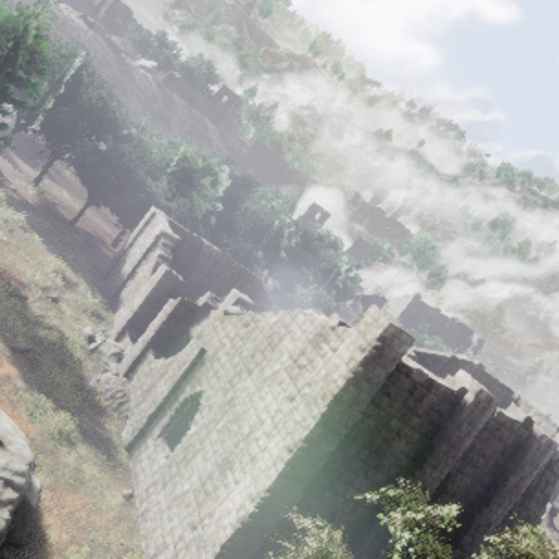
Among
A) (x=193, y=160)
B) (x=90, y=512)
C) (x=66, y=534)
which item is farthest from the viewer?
(x=193, y=160)

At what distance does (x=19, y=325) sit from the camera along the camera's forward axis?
29673mm

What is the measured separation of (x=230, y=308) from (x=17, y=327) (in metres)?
10.6

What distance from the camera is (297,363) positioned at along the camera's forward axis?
21.7 metres

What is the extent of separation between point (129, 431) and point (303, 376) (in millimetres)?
11617

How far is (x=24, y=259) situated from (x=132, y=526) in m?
18.8

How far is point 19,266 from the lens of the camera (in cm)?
3494

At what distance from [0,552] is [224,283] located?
31848mm

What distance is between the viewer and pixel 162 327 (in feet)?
106

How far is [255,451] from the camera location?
21.2 metres

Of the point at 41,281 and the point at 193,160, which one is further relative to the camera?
the point at 193,160

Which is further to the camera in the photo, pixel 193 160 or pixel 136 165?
pixel 193 160

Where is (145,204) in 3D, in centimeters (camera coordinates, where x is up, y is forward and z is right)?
(673, 5140, -1157)

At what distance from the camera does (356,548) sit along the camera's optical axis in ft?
71.7

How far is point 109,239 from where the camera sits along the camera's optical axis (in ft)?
192

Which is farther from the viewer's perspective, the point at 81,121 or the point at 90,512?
the point at 81,121

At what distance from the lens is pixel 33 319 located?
31.1 m

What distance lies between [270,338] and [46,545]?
10.1 meters

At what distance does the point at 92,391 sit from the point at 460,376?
58.3 ft

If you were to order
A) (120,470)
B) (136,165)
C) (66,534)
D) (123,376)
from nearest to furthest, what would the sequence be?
1. (66,534)
2. (120,470)
3. (123,376)
4. (136,165)

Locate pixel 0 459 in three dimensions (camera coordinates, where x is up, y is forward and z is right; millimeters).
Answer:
(-5156, 18249, -8113)

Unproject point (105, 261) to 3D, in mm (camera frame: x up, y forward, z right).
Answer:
(1759, 50403, -14582)

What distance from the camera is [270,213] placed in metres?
75.8
